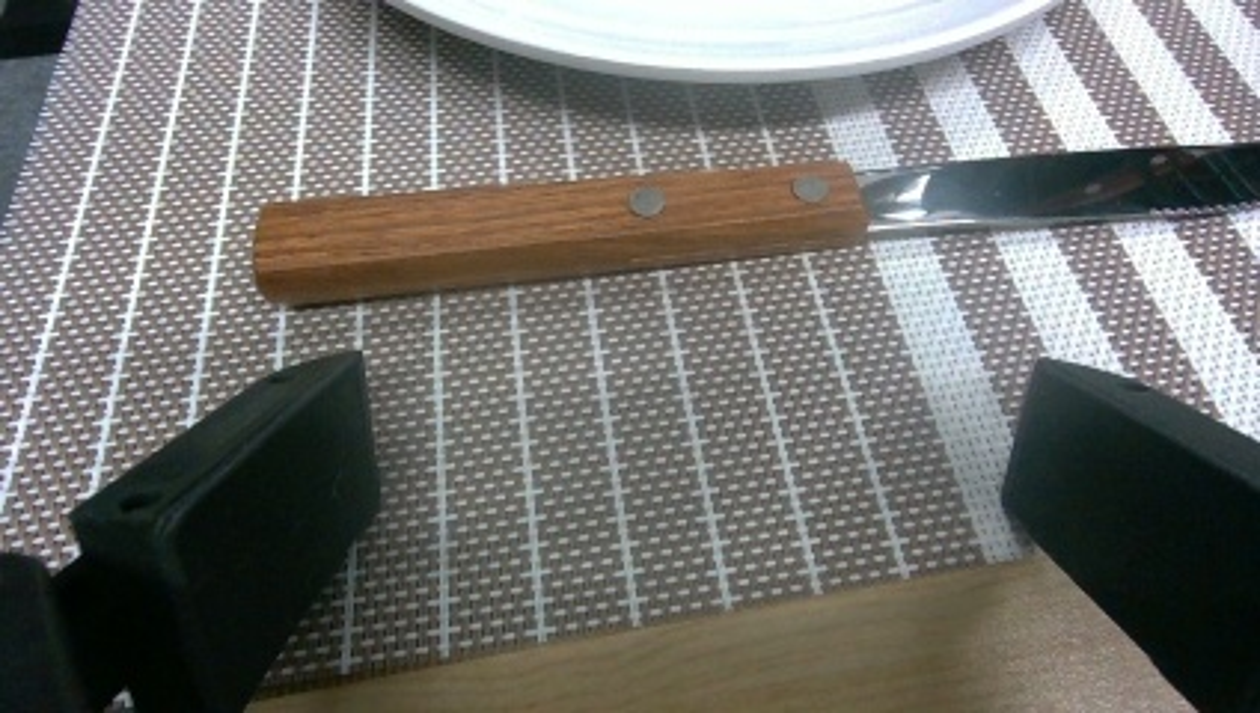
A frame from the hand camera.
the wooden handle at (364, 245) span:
4 inches.
